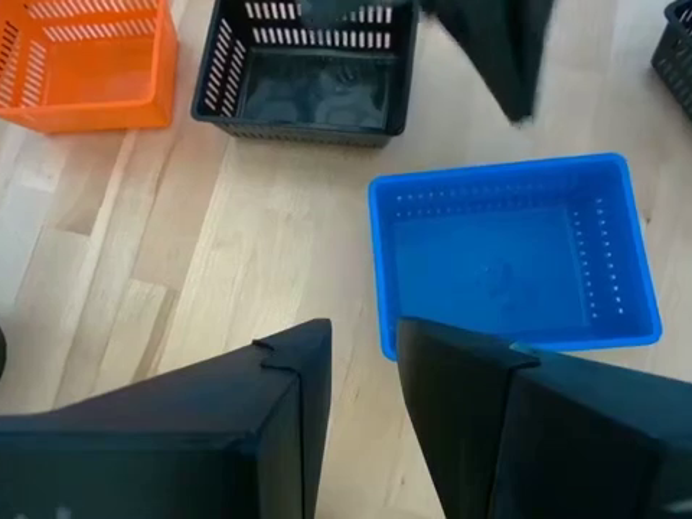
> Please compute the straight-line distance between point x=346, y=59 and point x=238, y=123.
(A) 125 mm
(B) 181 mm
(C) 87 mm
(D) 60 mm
A
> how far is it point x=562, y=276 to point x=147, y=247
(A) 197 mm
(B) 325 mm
B
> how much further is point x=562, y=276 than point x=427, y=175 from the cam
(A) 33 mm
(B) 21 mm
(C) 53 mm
C
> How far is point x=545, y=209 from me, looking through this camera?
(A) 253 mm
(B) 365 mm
B
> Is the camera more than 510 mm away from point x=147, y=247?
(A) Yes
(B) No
B
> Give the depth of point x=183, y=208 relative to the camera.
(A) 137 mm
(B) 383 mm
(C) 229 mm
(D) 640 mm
B
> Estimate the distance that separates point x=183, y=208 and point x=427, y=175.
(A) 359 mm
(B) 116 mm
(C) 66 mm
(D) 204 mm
D
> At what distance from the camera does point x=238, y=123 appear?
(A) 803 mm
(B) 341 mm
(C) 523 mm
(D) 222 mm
B
